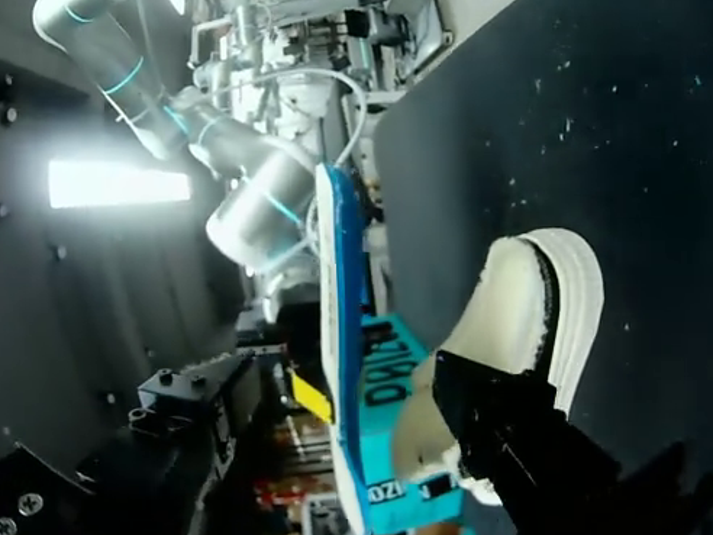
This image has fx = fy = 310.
Find the distance between the spot at (435, 115) and the camera.
Roughly 32.2 centimeters from the viewpoint.
Verify: the spot at (507, 299) has smaller depth from the camera than the spot at (420, 10). Write 1 for yes and 0 for no.
1
Tell me the distance between the camera and the spot at (486, 312).
I'd estimate 18.7 centimeters.
